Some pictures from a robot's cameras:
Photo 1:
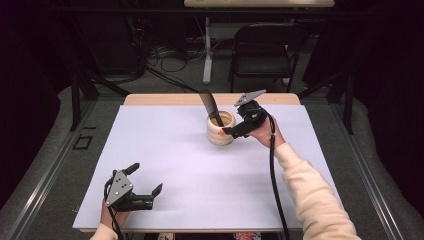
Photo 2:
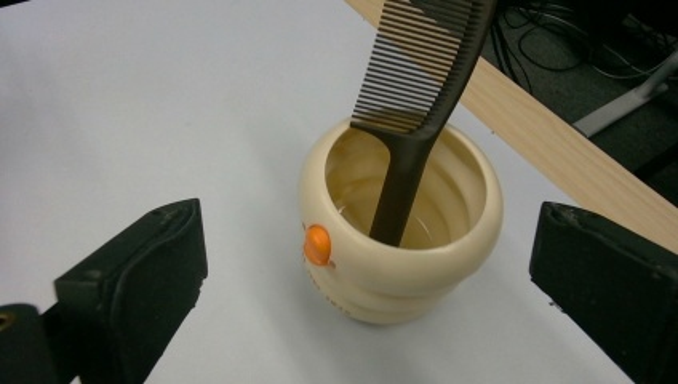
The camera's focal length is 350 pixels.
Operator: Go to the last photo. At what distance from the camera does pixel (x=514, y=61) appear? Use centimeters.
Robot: 137.9 centimeters
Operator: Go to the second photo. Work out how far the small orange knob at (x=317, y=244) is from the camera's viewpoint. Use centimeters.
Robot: 15.4 centimeters
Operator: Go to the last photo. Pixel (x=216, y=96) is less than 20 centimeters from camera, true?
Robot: no
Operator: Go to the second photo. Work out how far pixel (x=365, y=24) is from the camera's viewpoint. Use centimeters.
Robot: 39.3 centimeters
